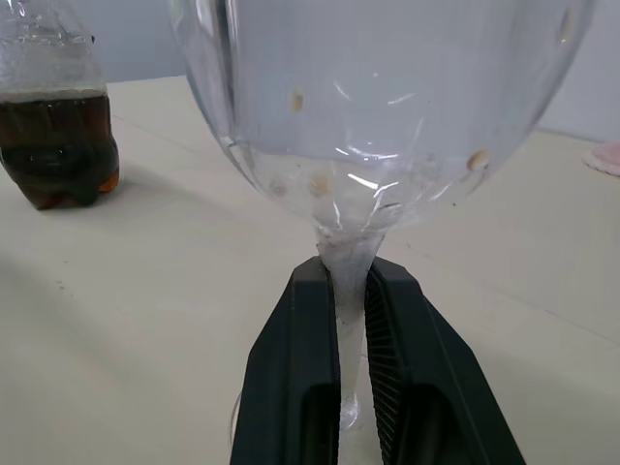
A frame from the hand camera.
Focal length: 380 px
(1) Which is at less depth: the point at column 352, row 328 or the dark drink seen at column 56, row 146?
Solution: point at column 352, row 328
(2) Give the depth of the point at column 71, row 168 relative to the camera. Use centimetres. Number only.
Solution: 25
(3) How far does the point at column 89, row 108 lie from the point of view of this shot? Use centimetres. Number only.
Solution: 25
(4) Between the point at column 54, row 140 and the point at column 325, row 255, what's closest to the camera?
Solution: point at column 325, row 255
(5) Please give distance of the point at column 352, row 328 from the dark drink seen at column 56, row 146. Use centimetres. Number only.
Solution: 24
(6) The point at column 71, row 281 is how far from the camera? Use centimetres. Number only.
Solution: 20
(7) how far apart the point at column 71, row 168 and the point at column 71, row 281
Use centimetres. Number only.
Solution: 9
